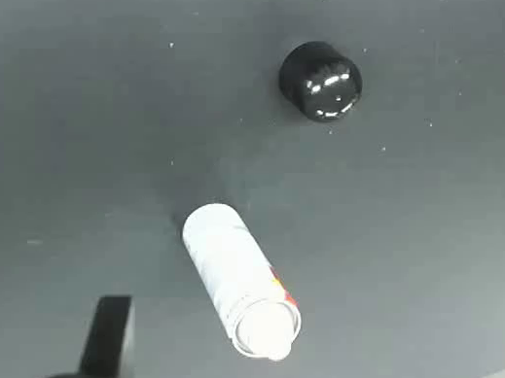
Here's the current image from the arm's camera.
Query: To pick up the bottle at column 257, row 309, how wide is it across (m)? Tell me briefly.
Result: To grasp the bottle at column 257, row 309, the gripper must open about 0.051 m.
